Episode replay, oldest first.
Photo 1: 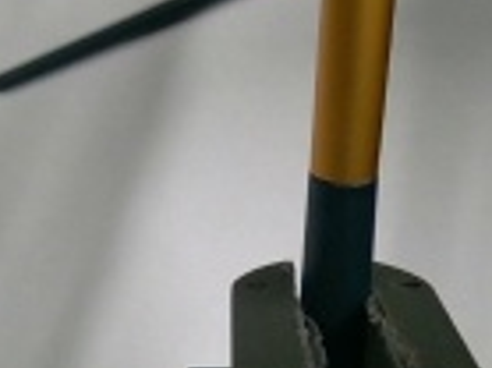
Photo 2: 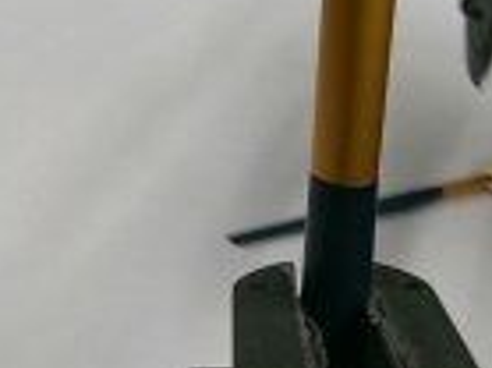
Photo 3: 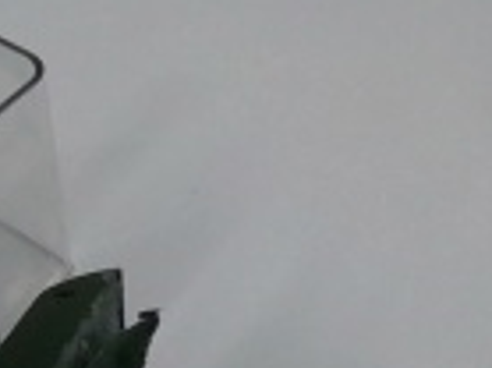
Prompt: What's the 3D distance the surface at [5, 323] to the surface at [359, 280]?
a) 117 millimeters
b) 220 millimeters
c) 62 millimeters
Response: a

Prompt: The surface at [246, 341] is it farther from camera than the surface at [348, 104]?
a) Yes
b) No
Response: b

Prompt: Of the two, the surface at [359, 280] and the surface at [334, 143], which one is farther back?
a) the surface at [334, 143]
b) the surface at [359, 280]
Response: a

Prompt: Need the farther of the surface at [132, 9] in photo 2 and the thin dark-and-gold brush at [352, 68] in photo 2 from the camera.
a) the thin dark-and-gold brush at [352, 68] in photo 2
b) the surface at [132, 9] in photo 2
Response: b

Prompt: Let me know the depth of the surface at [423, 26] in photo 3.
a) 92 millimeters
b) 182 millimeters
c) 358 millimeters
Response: c

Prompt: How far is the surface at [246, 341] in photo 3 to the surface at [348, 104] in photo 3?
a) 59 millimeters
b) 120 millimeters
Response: b

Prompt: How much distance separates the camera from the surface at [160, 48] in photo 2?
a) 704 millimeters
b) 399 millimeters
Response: b

